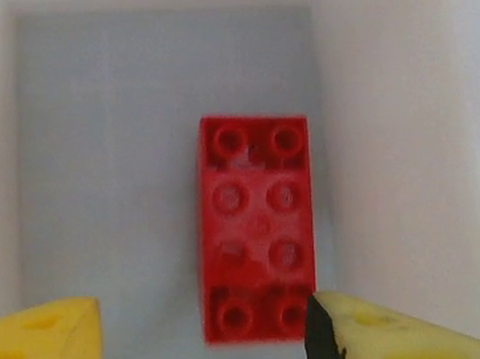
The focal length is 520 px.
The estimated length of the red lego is 6 cm.
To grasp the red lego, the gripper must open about 3 cm.
